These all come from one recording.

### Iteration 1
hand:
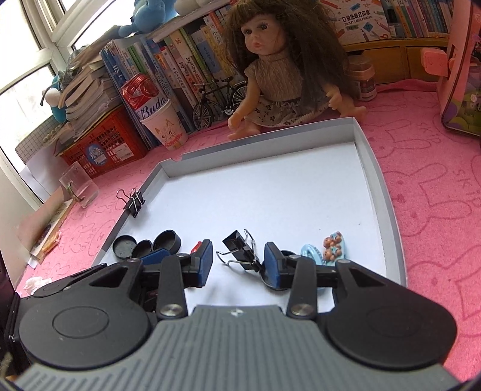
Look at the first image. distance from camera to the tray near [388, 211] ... 13.3 cm
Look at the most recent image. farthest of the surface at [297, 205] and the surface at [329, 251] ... the surface at [297, 205]

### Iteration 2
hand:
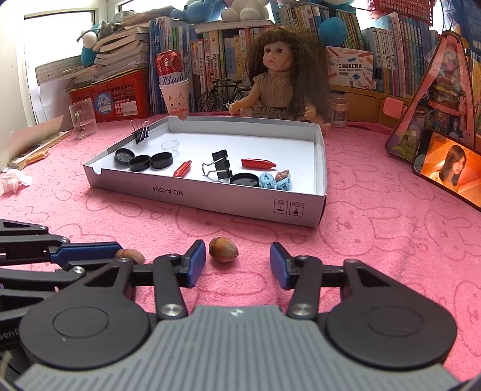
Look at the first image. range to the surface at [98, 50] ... 39.8 cm
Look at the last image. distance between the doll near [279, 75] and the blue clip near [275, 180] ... 28.6 cm
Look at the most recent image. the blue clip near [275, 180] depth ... 24.9 cm
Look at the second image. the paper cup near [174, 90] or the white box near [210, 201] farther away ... the paper cup
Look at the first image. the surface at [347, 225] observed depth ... 17.3 cm
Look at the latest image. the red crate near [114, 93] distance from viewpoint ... 58.8 cm
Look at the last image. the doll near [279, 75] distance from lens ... 41.5 cm
